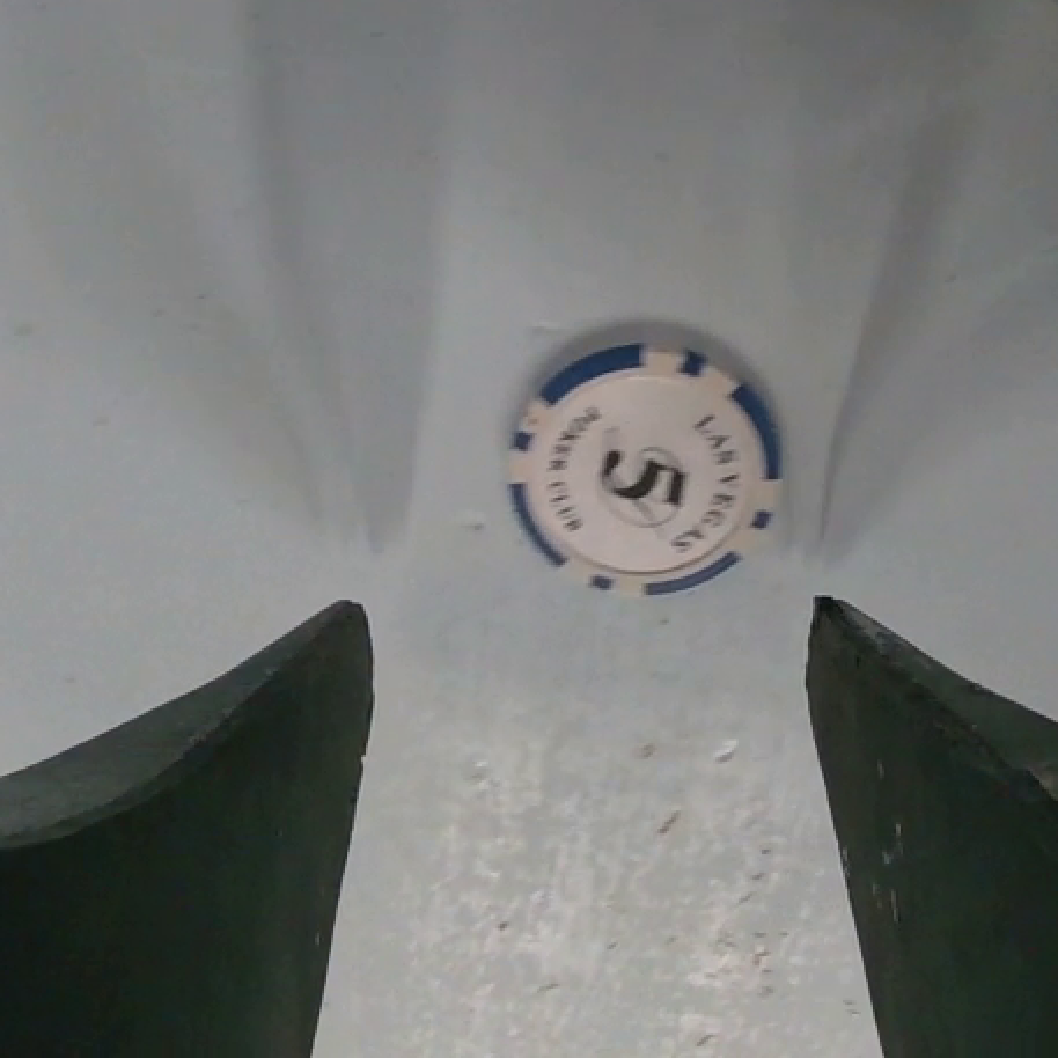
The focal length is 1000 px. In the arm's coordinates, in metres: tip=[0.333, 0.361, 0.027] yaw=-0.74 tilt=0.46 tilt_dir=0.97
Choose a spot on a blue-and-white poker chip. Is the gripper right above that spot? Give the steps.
Blue-and-white poker chip: pixel (647, 443)
Going straight down, the gripper lands at: (592, 590)
Offset right in the image ~ 0.008 m
Offset up in the image ~ 0.025 m
Image right, in the arm's axes = (cos(yaw), sin(yaw)) = (cos(-0.74), sin(-0.74)) = (0.738, -0.674)
Image up, in the arm's axes = (-sin(yaw), cos(yaw)) = (0.674, 0.738)
Move = offset right * image right + offset up * image up = 0.008 * (0.738, -0.674) + 0.025 * (0.674, 0.738) = (0.023, 0.013) m
New position = tip + move = (0.333, 0.361) + (0.023, 0.013) = (0.356, 0.374) m
Distance to move = sqrt(0.023**2 + 0.013**2) = 0.026 m
Lined up (within 0.02 m)? 0.026 >= 0.02, so no
